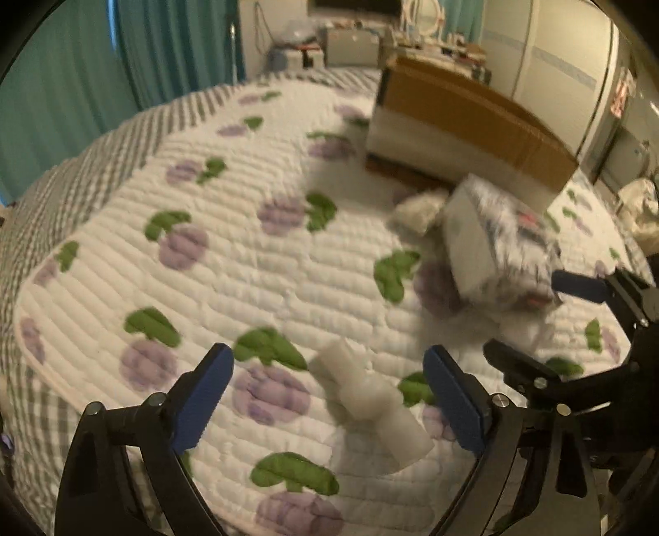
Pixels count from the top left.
[INFO] distance from camera to the pack near (502, 243): 11.7 cm.
[INFO] range to the spot at pixel (175, 107): 33.6 cm.
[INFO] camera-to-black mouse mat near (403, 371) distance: No black mouse mat in view.
[INFO] the spot at pixel (239, 444) camera depth: 12.3 cm.
[INFO] the box near (473, 120) depth estimate: 15.4 cm.
[INFO] pixel of the flowered quilt: (246, 256)
